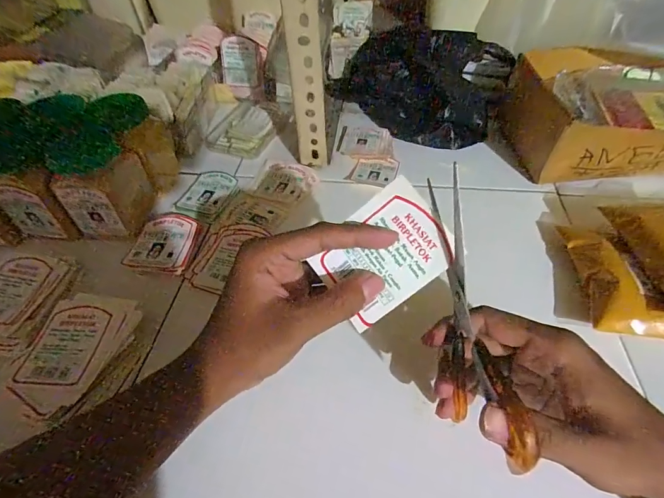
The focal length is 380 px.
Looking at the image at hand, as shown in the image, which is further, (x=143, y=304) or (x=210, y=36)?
(x=210, y=36)

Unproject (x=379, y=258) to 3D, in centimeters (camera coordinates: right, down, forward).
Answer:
(3.0, 0.6, 23.2)

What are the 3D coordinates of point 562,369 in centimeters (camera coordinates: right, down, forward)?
(12.8, 6.6, 20.8)

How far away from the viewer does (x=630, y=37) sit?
45.7 centimetres

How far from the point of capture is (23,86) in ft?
1.64

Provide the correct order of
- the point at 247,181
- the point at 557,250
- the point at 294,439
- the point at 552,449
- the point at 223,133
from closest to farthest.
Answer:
the point at 552,449, the point at 294,439, the point at 557,250, the point at 247,181, the point at 223,133

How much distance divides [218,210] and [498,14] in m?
0.48

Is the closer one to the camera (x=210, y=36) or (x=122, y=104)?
(x=122, y=104)

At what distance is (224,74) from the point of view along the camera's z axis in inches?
22.60

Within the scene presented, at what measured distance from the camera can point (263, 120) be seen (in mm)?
538

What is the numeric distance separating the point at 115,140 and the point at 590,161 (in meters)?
0.51

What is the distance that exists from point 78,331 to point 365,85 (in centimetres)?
48.8

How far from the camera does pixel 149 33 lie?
631 mm

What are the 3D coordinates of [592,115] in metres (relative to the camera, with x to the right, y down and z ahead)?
(0.298, -0.152, 0.428)

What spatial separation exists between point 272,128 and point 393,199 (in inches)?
13.98

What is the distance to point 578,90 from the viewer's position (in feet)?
1.43

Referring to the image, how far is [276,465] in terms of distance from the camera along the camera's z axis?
30.3 centimetres

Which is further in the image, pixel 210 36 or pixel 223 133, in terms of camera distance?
pixel 210 36

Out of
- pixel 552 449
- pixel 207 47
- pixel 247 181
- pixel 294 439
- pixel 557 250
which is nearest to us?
pixel 552 449

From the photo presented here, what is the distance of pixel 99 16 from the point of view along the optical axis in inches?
24.44

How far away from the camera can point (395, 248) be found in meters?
0.23

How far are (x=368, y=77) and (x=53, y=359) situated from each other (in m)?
0.52

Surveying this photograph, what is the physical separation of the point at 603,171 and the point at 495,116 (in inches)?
5.61
